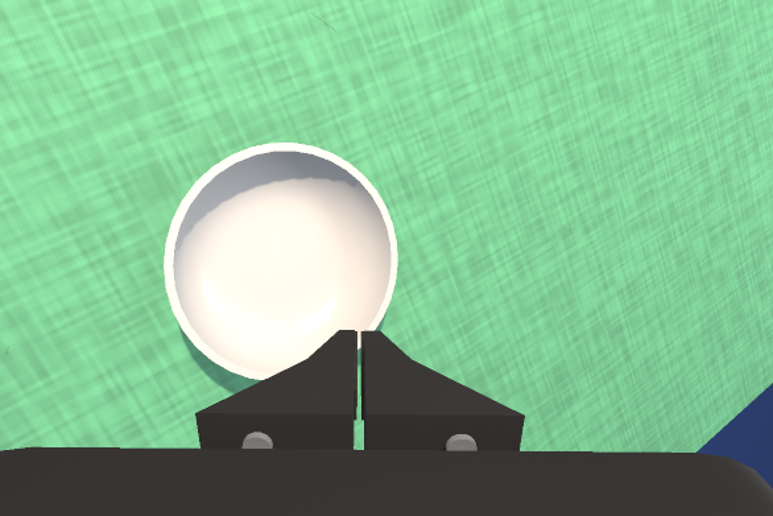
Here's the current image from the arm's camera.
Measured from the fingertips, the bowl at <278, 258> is eight centimetres away.
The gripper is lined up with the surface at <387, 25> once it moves one centimetre right and nine centimetres up.
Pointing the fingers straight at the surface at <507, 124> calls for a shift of seven centimetres right and four centimetres up.
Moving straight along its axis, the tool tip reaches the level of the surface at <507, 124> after fourteen centimetres.
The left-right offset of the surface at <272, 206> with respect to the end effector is four centimetres left.
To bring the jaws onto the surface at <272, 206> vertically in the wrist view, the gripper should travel two centimetres up.
